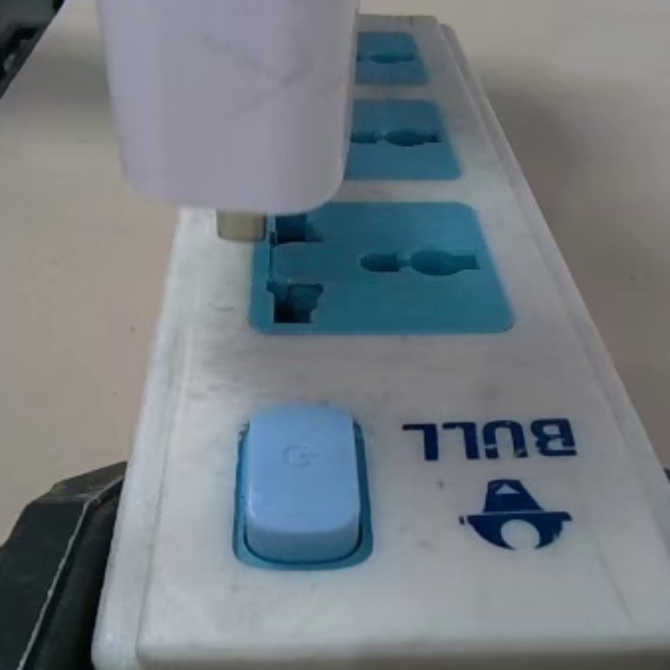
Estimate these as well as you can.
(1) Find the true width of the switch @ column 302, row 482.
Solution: 1.1 centimetres
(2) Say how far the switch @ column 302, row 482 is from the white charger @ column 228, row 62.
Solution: 3.6 centimetres
